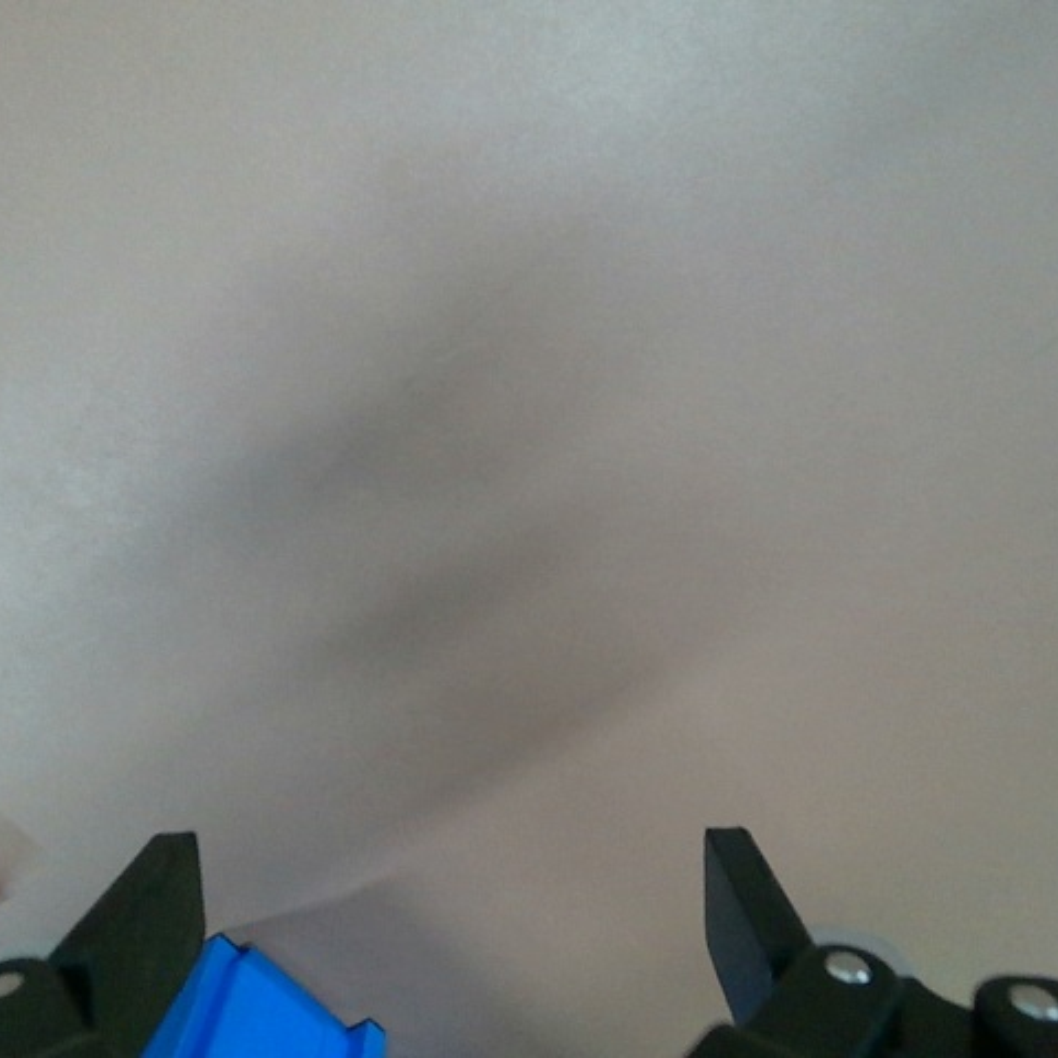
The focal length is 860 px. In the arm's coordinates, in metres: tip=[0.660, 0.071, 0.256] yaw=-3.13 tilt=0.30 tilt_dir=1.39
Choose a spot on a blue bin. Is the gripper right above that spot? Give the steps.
Blue bin: at (236, 1003)
Spot straight below the gripper: (512, 440)
Error right in the image ≈ -0.166 m
Error up in the image ≈ -0.339 m
Image right, in the arm's axes = (cos(yaw), sin(yaw)) = (cos(-3.13), sin(-3.13)) = (-1.000, -0.012)
Image up, in the arm's axes = (-sin(yaw), cos(yaw)) = (0.012, -1.000)
Move = error right × image right + error up × image up = -0.166 × (-1.000, -0.012) + (-0.339) × (0.012, -1.000) = (0.162, 0.341) m
Goal = tip + move = (0.660, 0.071) + (0.162, 0.341) = (0.822, 0.412) m
Length of the move = √(0.162² + 0.341²) = 0.378 m
Lined up (within 0.02 m)? 0.378 ≥ 0.02, so no
